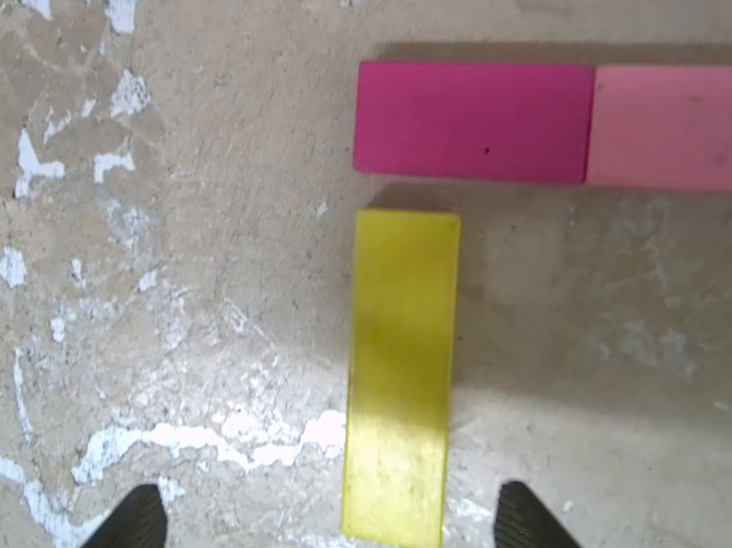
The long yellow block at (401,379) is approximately 0.028 meters in width.
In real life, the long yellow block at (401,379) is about 0.089 meters long.
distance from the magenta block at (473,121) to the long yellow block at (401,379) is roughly 0.069 meters
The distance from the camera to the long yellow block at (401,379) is 0.140 meters.
